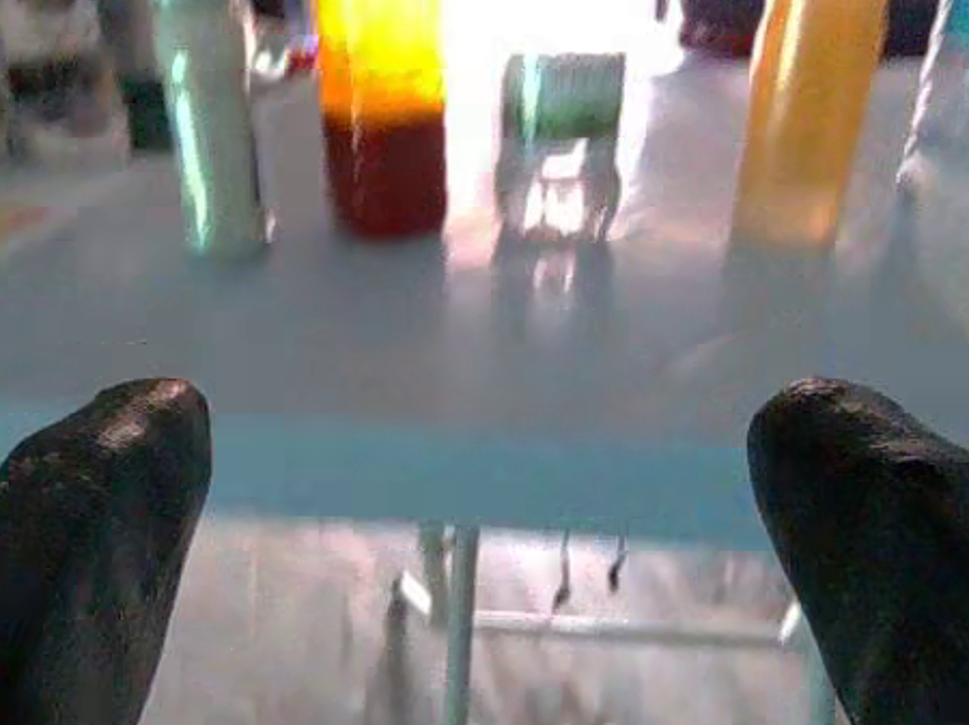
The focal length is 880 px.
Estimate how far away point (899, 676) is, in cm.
7.3
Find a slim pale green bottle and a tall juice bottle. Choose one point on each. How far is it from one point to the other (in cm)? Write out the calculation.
Slim pale green bottle: at (203, 102), depth ≈ 37.6 cm
Tall juice bottle: at (375, 46), depth ≈ 37.4 cm
Gap across the image ≈ 7.8 cm
Depth gap = 37.6 − 37.4 = 0.2 cm
Distance = √(gap across the image² + depth gap²) = √(7.8² + 0.2²) = 7.8 cm
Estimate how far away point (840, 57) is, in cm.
36.9
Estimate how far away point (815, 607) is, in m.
0.087
